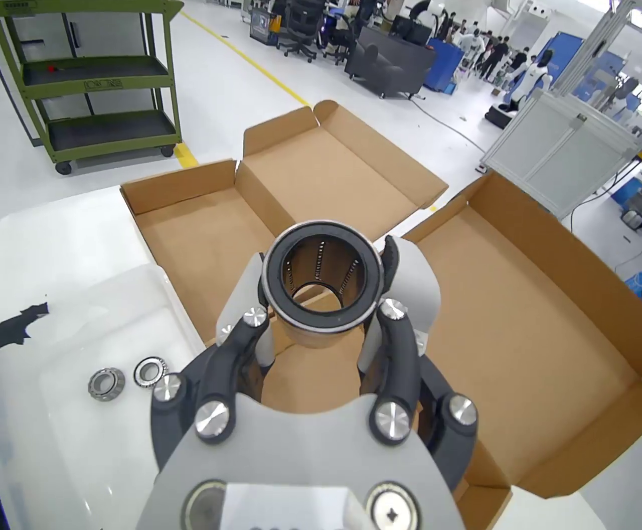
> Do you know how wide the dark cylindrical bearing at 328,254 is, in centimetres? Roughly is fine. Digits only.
5
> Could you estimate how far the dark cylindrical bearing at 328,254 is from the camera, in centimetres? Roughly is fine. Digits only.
12
